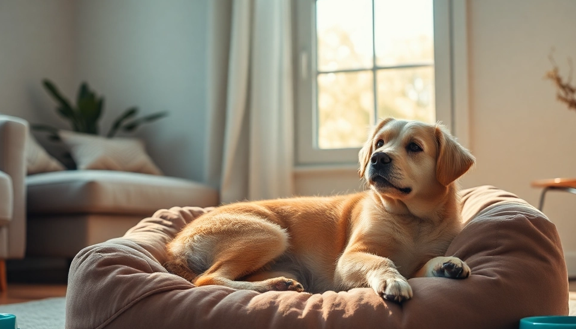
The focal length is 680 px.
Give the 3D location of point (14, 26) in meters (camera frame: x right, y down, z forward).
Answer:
(-1.91, -0.96, 4.77)

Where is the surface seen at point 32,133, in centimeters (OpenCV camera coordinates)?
(-181, -22, 484)

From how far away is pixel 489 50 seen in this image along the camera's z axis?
428cm

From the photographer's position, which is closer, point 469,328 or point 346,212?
point 469,328

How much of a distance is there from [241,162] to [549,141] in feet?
6.41

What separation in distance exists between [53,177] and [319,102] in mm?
1851

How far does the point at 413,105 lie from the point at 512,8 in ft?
2.73

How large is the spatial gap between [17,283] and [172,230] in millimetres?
1887

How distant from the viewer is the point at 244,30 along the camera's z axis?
4.60 meters

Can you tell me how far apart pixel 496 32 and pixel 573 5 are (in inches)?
18.2

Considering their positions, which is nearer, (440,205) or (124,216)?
(440,205)

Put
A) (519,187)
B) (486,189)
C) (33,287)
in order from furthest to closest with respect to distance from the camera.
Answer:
(519,187) → (33,287) → (486,189)

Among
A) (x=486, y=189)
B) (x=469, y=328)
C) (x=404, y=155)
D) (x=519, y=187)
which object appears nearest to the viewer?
(x=469, y=328)

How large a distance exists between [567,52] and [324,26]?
5.11ft

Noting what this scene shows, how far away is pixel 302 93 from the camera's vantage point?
185 inches

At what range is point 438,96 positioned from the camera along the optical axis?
4331 mm

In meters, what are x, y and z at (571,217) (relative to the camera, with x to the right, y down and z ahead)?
(1.69, 0.32, 4.09)

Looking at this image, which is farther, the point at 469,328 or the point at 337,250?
the point at 337,250

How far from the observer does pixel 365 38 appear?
15.0 feet

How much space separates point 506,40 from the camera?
4.26m

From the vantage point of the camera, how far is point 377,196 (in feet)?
7.03

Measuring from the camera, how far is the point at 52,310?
2.54 m

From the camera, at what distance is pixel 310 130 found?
466cm
